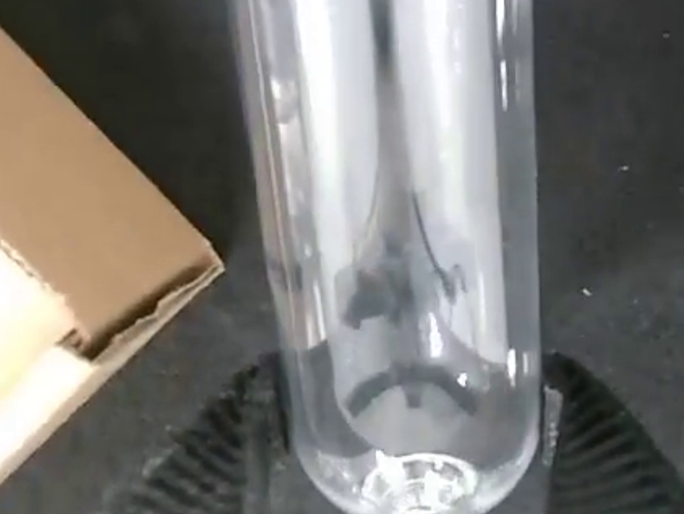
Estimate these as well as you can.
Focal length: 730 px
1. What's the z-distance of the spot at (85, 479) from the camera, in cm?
Roughly 18.9cm
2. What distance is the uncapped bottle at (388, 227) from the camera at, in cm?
Roughly 11.0cm
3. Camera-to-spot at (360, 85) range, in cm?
Roughly 10.5cm
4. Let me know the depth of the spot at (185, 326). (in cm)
Roughly 16.7cm
